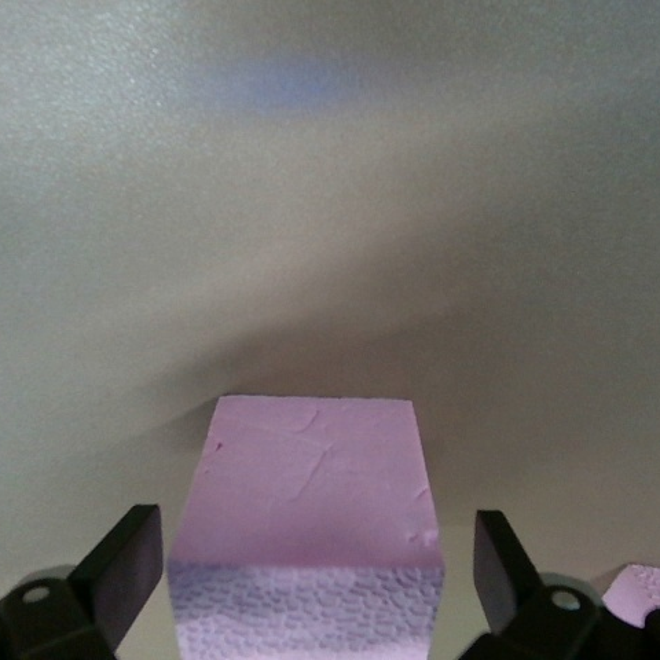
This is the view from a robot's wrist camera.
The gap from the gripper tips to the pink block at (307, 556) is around 5.1 centimetres.
